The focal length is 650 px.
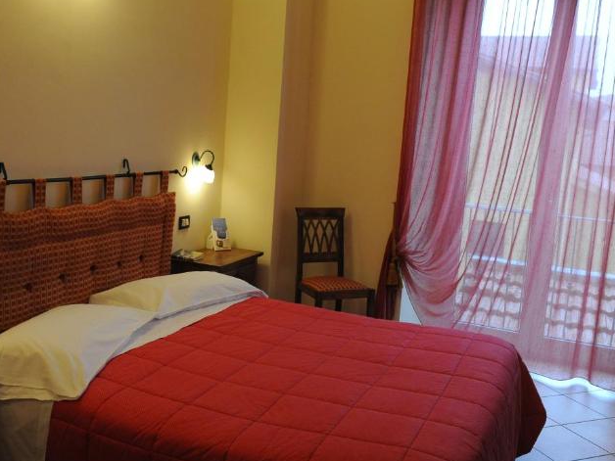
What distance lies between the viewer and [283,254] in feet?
15.5

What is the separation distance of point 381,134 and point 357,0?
950 mm

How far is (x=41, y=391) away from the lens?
217 centimetres

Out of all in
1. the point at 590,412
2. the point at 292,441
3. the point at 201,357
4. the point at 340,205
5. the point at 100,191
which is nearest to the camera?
the point at 292,441

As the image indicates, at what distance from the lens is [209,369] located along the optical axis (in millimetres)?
2437

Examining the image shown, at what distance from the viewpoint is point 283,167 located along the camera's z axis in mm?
4448

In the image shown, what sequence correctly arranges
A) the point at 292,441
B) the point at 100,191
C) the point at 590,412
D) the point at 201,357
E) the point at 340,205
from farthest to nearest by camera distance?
1. the point at 340,205
2. the point at 590,412
3. the point at 100,191
4. the point at 201,357
5. the point at 292,441

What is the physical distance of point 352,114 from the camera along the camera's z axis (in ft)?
15.1

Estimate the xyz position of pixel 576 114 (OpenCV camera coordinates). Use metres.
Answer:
(1.62, -0.71, 4.01)

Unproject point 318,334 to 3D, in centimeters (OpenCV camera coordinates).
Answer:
(5, 47, 299)

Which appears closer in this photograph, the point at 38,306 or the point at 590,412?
the point at 38,306

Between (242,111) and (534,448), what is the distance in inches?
104

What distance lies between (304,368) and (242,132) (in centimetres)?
224

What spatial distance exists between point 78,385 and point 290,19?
115 inches

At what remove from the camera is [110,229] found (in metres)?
3.18

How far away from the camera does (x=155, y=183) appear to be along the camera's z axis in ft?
12.1

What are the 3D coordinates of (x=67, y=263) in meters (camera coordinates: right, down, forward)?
(-1.10, 0.15, 2.90)

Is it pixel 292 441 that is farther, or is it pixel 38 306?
pixel 38 306

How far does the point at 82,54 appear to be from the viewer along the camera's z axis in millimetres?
3008

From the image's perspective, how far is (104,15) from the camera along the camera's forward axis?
3.12 m

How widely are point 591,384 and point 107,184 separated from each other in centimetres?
313

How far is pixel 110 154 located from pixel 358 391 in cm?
179

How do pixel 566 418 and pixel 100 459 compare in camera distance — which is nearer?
pixel 100 459
